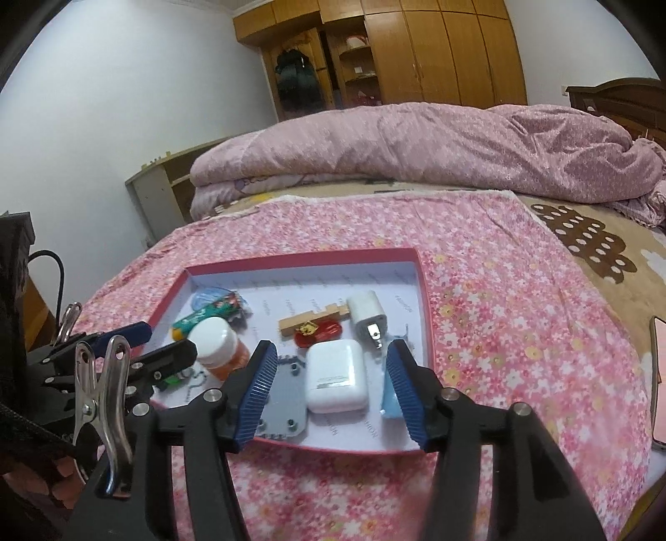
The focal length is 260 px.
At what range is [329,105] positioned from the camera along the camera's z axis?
2.569 metres

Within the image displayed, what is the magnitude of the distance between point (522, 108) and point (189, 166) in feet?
5.467

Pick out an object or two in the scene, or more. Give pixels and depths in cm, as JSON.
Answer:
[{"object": "white earbud case", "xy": [335, 381], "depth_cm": 15.9}, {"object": "grey plate", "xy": [285, 402], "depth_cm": 17.3}, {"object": "red trinket", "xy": [319, 333], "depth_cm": 20.6}, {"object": "white charger", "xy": [369, 318], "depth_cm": 18.7}]

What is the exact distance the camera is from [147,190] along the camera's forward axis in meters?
1.192

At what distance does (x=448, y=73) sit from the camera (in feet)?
5.784

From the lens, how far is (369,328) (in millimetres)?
186

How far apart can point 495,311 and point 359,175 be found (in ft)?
1.817

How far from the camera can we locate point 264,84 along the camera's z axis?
2.575 metres

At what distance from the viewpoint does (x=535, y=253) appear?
9.82 inches

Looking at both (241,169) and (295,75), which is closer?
(241,169)

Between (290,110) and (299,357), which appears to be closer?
(299,357)

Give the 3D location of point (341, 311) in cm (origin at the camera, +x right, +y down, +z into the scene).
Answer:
(0.7, 2.7, 22.2)

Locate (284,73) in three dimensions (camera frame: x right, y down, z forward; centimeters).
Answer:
(-59.5, -247.5, 230.1)

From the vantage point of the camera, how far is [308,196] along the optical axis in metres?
0.617

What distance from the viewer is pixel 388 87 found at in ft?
6.700

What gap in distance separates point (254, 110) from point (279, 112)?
0.562m

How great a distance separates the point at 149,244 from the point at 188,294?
153.4cm

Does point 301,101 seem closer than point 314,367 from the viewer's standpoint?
No
